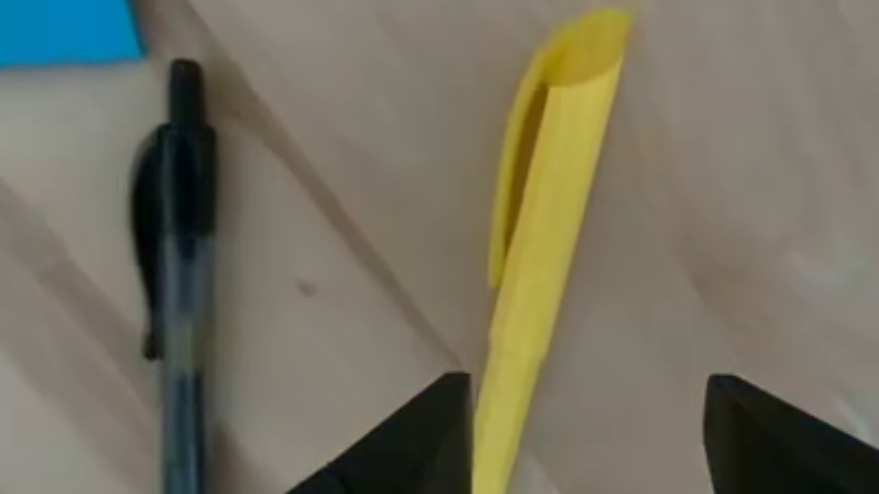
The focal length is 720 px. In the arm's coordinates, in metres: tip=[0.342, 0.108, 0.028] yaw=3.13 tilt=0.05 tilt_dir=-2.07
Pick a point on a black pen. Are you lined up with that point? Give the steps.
Black pen: at (173, 320)
Going straight down, the gripper lands at: (565, 316)
Error right in the image ≈ -0.074 m
Error up in the image ≈ 0.001 m
Image right, in the arm's axes = (cos(yaw), sin(yaw)) = (cos(3.13), sin(3.13)) = (-1.000, 0.012)
Image up, in the arm's axes = (-sin(yaw), cos(yaw)) = (-0.012, -1.000)
Move = error right × image right + error up × image up = -0.074 × (-1.000, 0.012) + 0.001 × (-0.012, -1.000) = (0.074, -0.002) m
New position = tip + move = (0.342, 0.108) + (0.074, -0.002) = (0.416, 0.106) m
Length of the move = √(0.074² + (-0.002)²) = 0.074 m
Lined up (within 0.02 m)? 0.074 ≥ 0.02, so no
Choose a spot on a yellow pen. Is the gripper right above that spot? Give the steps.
Yellow pen: at (546, 253)
Going straight down, the gripper lands at: (565, 316)
Error right in the image ≈ -0.004 m
Error up in the image ≈ 0.015 m
Image right, in the arm's axes = (cos(yaw), sin(yaw)) = (cos(3.13), sin(3.13)) = (-1.000, 0.012)
Image up, in the arm's axes = (-sin(yaw), cos(yaw)) = (-0.012, -1.000)
Move = error right × image right + error up × image up = -0.004 × (-1.000, 0.012) + 0.015 × (-0.012, -1.000) = (0.004, -0.015) m
New position = tip + move = (0.342, 0.108) + (0.004, -0.015) = (0.346, 0.093) m
Length of the move = √(0.004² + (-0.015)²) = 0.016 m
Lined up (within 0.02 m)? 0.016 < 0.02, so yes
